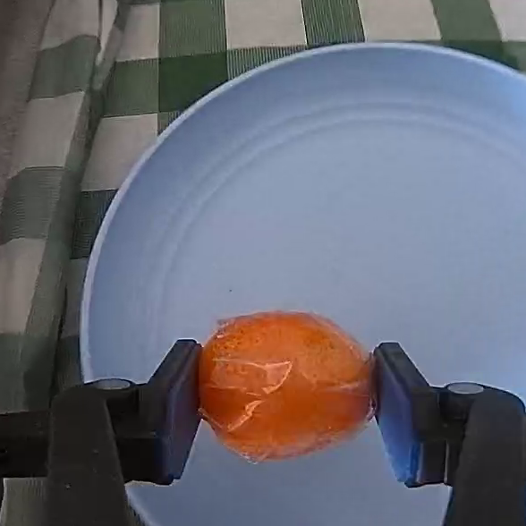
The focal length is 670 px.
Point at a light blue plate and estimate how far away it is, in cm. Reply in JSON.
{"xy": [423, 199], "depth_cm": 22.7}
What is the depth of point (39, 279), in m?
0.196
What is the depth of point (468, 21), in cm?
27.8
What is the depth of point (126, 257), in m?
0.201
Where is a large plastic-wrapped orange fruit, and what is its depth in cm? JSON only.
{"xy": [284, 384], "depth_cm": 12.3}
